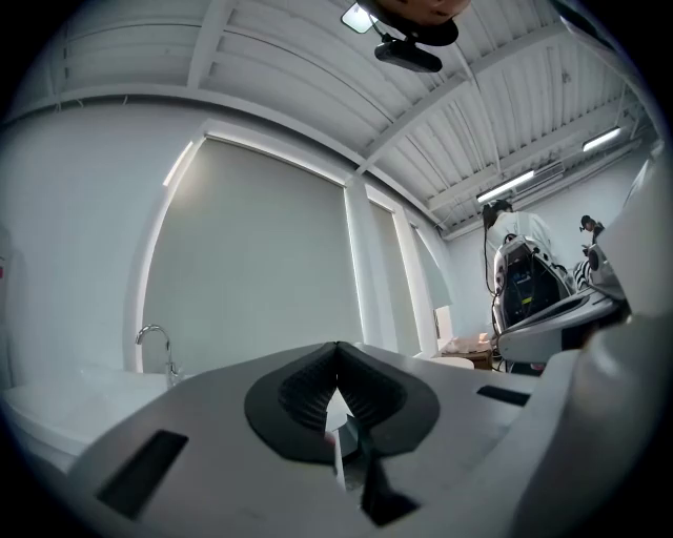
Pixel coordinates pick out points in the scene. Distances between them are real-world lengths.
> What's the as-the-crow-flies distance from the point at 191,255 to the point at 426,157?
My estimate is 2.75 metres.
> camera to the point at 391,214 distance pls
The depth is 2.40 metres.
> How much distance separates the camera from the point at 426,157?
Looks like 1.77 metres.
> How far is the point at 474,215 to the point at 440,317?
~2.80 metres
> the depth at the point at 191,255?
The depth is 0.74 metres.
